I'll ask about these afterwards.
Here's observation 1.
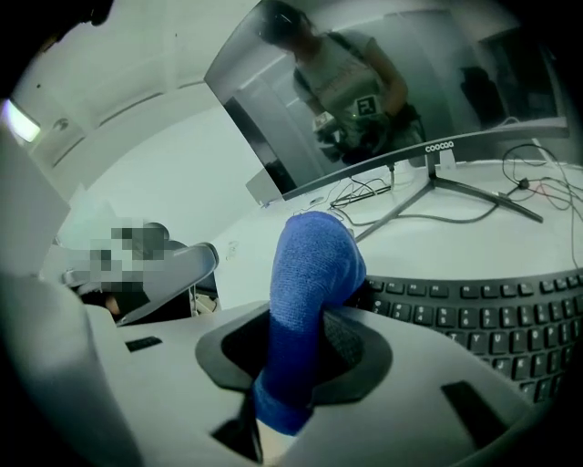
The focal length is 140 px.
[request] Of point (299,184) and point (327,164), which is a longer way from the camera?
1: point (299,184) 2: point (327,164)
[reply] 1: point (299,184)
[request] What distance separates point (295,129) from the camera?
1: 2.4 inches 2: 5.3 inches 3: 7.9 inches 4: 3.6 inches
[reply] 3: 7.9 inches
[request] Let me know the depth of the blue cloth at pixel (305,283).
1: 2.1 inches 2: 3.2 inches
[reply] 2: 3.2 inches
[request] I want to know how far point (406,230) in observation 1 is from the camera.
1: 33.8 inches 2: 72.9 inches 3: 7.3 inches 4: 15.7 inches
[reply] 3: 7.3 inches
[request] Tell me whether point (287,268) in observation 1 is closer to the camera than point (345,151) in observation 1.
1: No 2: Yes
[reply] 2: Yes
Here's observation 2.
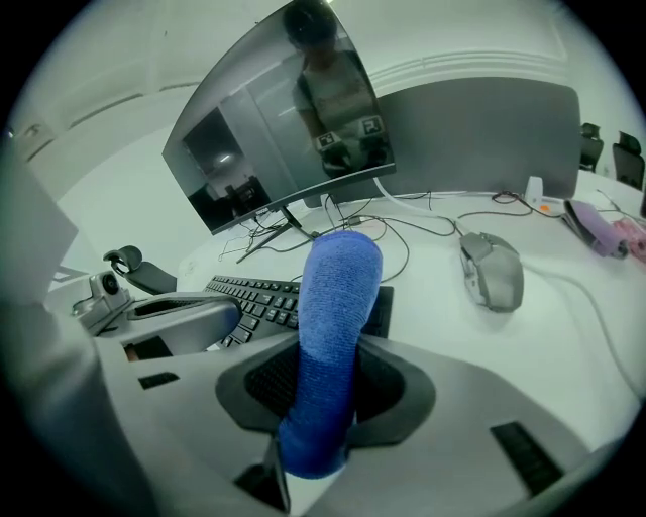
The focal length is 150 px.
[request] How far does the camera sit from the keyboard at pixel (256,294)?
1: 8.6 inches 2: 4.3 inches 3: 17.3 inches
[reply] 1: 8.6 inches
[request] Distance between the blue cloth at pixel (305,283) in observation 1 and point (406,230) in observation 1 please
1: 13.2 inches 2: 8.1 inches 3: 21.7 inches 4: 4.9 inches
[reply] 2: 8.1 inches
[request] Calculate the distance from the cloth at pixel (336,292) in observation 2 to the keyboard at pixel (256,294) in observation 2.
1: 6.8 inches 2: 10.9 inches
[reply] 1: 6.8 inches
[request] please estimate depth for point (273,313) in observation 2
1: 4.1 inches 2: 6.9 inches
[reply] 2: 6.9 inches
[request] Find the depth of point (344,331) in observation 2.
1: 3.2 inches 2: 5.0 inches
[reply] 1: 3.2 inches
